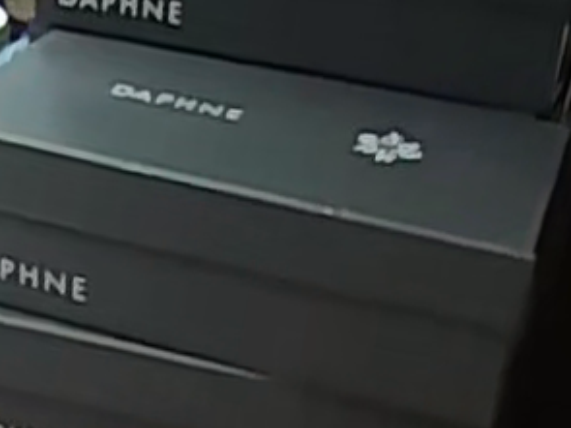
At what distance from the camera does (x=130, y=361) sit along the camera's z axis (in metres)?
0.670

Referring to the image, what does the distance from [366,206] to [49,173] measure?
15.1 cm

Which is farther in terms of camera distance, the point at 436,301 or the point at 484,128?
the point at 484,128

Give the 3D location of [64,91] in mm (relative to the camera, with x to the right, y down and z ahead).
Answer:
(-113, -62, 695)

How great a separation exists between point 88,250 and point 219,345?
0.254ft

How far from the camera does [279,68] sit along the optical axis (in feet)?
2.436

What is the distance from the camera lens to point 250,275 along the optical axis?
2.043ft

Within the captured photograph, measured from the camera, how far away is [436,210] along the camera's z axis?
630mm

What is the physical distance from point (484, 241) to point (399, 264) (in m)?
0.038

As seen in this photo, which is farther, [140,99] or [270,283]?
[140,99]

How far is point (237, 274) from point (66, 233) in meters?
0.086

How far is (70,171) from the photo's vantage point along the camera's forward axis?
2.075 feet

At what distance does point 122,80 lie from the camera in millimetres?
695

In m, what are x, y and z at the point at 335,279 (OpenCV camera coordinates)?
(0.022, 0.029, 0.610)

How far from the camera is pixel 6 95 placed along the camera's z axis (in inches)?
26.63

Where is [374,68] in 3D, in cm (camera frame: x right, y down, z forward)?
(4.8, -7.8, 73.2)

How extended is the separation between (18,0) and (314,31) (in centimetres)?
77.6

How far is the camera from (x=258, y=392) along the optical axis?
652 mm

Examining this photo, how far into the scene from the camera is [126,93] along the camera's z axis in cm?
69.3

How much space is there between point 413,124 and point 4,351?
0.236 meters

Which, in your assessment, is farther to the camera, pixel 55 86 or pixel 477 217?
pixel 55 86
